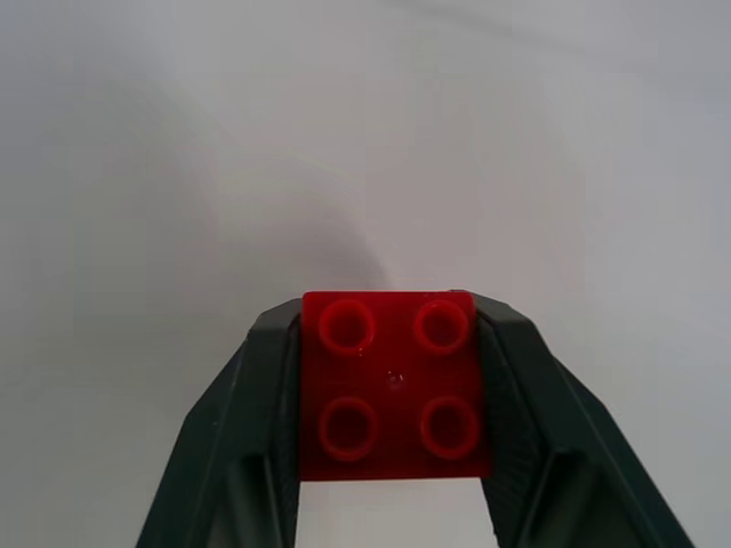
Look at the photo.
is the camera less than 0.045 m away from pixel (497,457)
Answer in JSON. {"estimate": false}
Determine whether pixel (441,467) is located at a distance greater than 0.05 m from the camera. Answer in JSON. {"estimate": true}
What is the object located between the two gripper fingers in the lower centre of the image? It is a red, block-shaped toy brick with four round, hollow studs on the visible face.
How much distance separates the camera from pixel (292,459)? Use meters. Answer in JSON. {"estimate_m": 0.07}
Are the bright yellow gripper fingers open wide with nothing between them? No; the fingers are dark and hold an object.
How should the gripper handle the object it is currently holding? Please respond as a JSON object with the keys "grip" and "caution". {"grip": "Maintain steady, moderate pressure on the two opposite flat sides.", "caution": "Keep the fingers closed until the object is supported by a surface, so that it does not fall."}
Tell me how far into the scene the red cube seen at (394,387) sits, measured from the camera. Use meters. Answer in JSON. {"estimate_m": 0.07}
